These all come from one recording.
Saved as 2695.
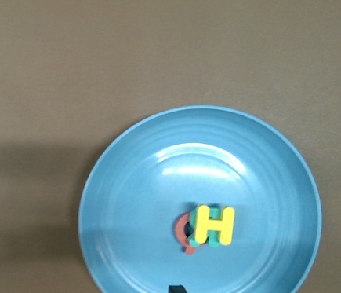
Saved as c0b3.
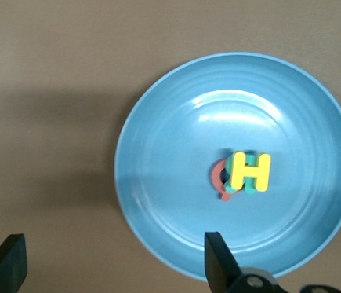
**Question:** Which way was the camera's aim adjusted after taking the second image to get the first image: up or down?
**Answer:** Up

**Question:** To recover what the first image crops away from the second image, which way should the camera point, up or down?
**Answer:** Down

